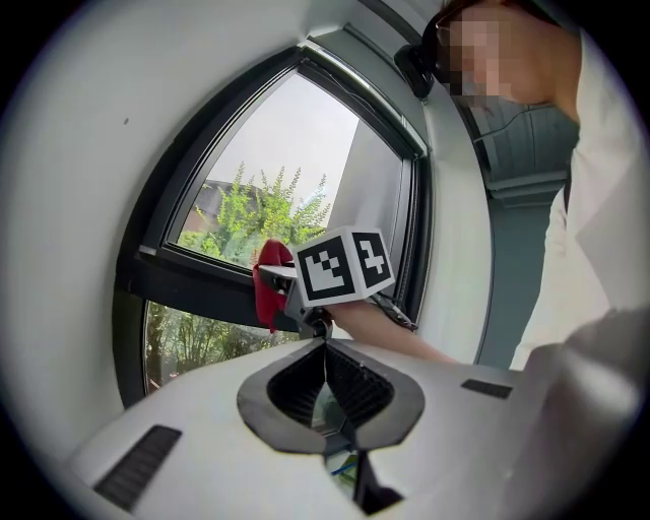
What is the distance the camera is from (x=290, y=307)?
16.8 centimetres

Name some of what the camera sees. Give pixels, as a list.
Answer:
- cloth [266, 290]

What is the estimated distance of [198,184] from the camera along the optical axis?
245 millimetres

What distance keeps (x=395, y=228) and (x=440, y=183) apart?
0.312 meters

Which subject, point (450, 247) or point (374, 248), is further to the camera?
point (450, 247)

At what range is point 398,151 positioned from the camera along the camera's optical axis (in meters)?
0.638

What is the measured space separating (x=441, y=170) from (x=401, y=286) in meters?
0.591

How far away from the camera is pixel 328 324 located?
18.3 cm

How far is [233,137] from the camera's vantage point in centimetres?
28.9

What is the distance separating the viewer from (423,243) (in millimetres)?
531

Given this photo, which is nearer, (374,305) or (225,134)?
(374,305)

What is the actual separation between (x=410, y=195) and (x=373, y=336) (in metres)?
0.666

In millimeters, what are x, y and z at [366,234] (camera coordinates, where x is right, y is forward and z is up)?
(42, 144, 27)

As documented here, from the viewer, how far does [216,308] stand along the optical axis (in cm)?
23.2

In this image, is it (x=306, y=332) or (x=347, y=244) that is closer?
(x=347, y=244)

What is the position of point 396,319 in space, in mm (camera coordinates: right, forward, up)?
(81, 152, -63)

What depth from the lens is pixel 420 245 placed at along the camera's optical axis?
535 mm

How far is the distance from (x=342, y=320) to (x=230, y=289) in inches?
8.00
